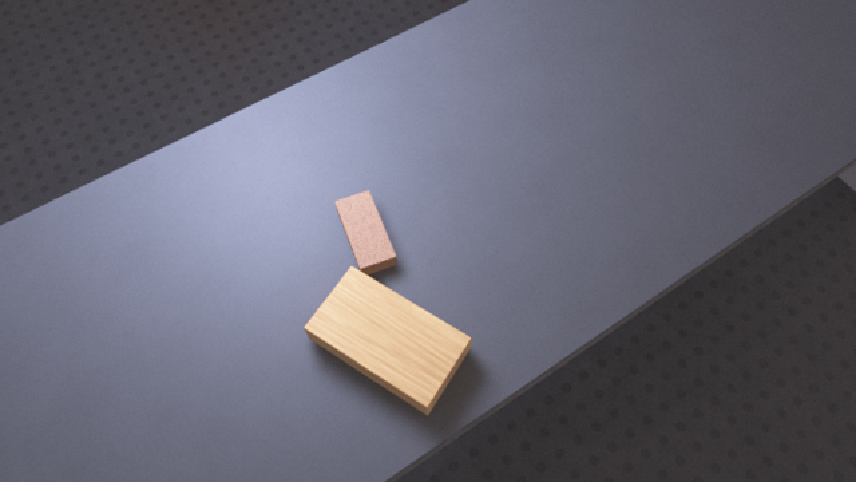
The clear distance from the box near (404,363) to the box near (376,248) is 0.6 cm.
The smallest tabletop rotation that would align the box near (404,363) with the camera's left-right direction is 33 degrees.
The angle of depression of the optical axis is 62 degrees.
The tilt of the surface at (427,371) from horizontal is 0 degrees.
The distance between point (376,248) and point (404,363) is 14.8 cm.
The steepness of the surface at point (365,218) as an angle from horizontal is 0 degrees.
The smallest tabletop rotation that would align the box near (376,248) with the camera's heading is 21 degrees.
